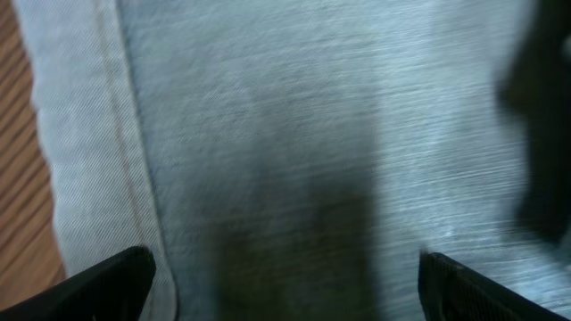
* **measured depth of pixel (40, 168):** 10.2 cm
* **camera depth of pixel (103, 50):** 10.2 cm
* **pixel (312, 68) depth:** 10.1 cm
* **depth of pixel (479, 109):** 10.0 cm
